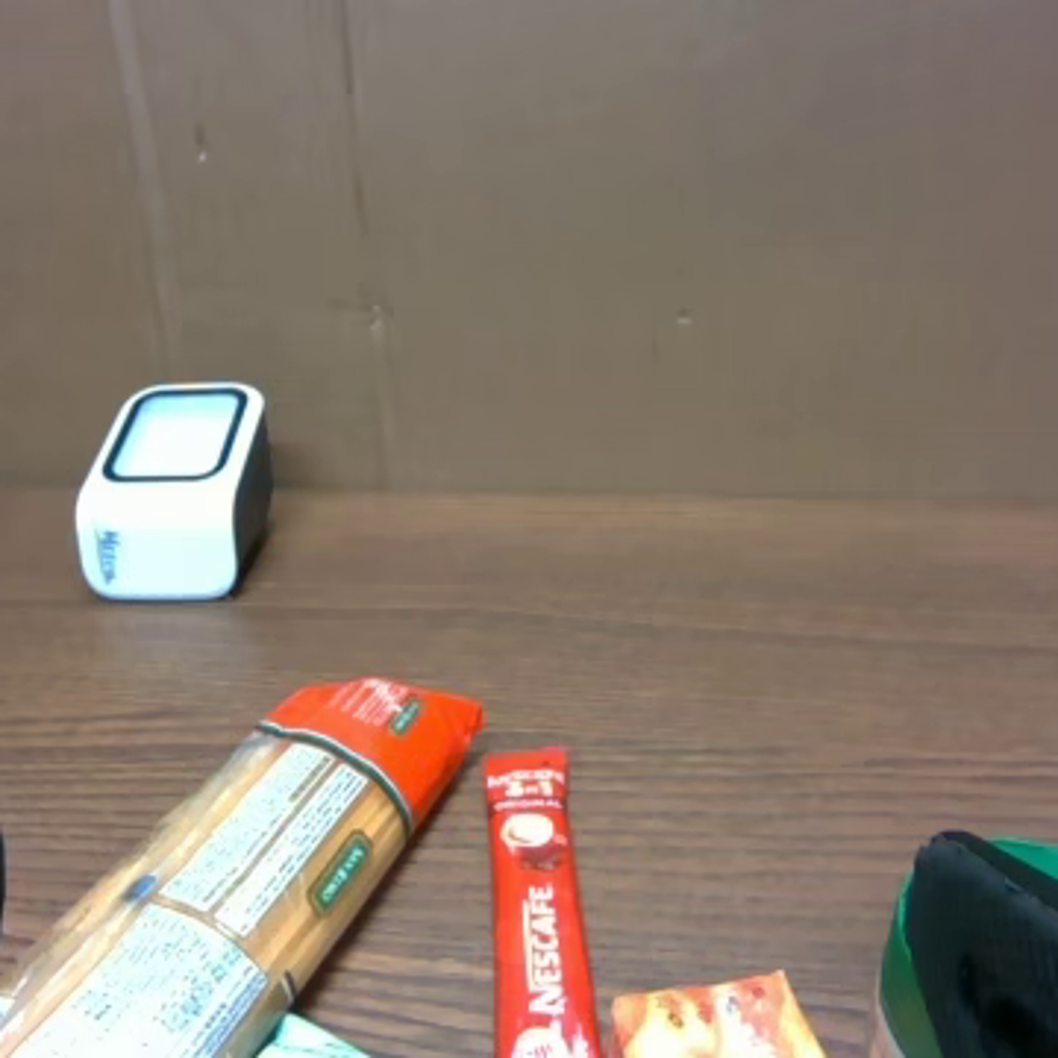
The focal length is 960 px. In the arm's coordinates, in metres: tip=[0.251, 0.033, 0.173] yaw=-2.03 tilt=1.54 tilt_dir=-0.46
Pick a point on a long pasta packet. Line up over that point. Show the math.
Long pasta packet: pixel (248, 877)
Going straight down, the gripper lands: below the picture
Offset right in the picture ≈ -0.071 m
Offset up in the picture ≈ 0.143 m
Picture right, in the arm's axes = (cos(yaw), sin(yaw)) = (cos(-2.03), sin(-2.03)) = (-0.443, -0.896)
Picture up, in the arm's axes = (-sin(yaw), cos(yaw)) = (0.896, -0.443)
Move = offset right * picture right + offset up * picture up = -0.071 * (-0.443, -0.896) + 0.143 * (0.896, -0.443) = (0.160, 0.000) m
Target = tip + move = (0.251, 0.033) + (0.160, 0.000) = (0.411, 0.033) m
Length of the move = sqrt(0.160^2 + 0.000^2) = 0.160 m
Lined up before moving (within 0.02 m)? 0.160 >= 0.02, so no
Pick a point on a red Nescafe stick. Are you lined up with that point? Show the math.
Red Nescafe stick: pixel (536, 912)
Going straight down, the gripper lands: below the picture
Offset right in the picture ≈ 0.016 m
Offset up in the picture ≈ 0.152 m
Picture right, in the arm's axes = (cos(yaw), sin(yaw)) = (cos(-2.03), sin(-2.03)) = (-0.443, -0.896)
Picture up, in the arm's axes = (-sin(yaw), cos(yaw)) = (0.896, -0.443)
Move = offset right * picture right + offset up * picture up = 0.016 * (-0.443, -0.896) + 0.152 * (0.896, -0.443) = (0.129, -0.082) m
Target = tip + move = (0.251, 0.033) + (0.129, -0.082) = (0.380, -0.049) m
Length of the move = sqrt(0.129^2 + (-0.082)^2) = 0.153 m
Lined up (within 0.02 m)? 0.153 >= 0.02, so no
